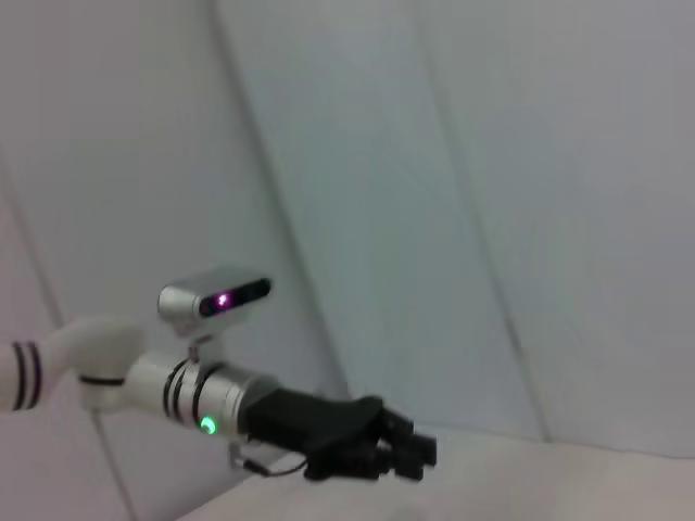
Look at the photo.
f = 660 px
Q1. what is distance of the spot at pixel 22,259 to the camera
Give it in cm.
A1. Somewhere near 93.9 cm.

Q2. From where this photo was taken, how far away is the spot at pixel 492,83? Give it in cm.
A2. Maybe 70.6 cm.

Q3. Compute the depth of the spot at pixel 45,136 in camera coordinates. Give it in cm.
A3. 96.2 cm or so.

Q4. Measure the spot at pixel 253,167 to the spot at pixel 451,325, straight line. Give it in cm.
A4. Looks like 45.0 cm.

Q5. Looking at this photo, would you say the spot at pixel 253,167 is nearer to the camera than the spot at pixel 512,270?
A5. Nope

